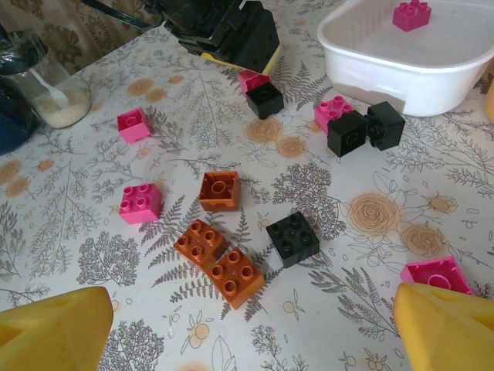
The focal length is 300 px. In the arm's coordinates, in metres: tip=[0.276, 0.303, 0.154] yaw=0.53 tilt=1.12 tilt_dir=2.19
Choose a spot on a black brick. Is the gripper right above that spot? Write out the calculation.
Black brick: pixel (293, 238)
Where the gripper would land: (290, 364)
Gap right in the picture: about 0.012 m
Gap up in the picture: about 0.082 m
Picture right, in the arm's axes = (cos(yaw), sin(yaw)) = (cos(0.53), sin(0.53)) = (0.863, 0.506)
Picture up, in the arm's axes = (-sin(yaw), cos(yaw)) = (-0.506, 0.863)
Move = gap right * picture right + gap up * picture up = 0.012 * (0.863, 0.506) + 0.082 * (-0.506, 0.863) = (-0.031, 0.077) m
Goal = tip + move = (0.276, 0.303) + (-0.031, 0.077) = (0.245, 0.380) m
Distance to move = sqrt((-0.031)^2 + 0.077^2) = 0.083 m
Lined up (within 0.02 m)? 0.083 >= 0.02, so no
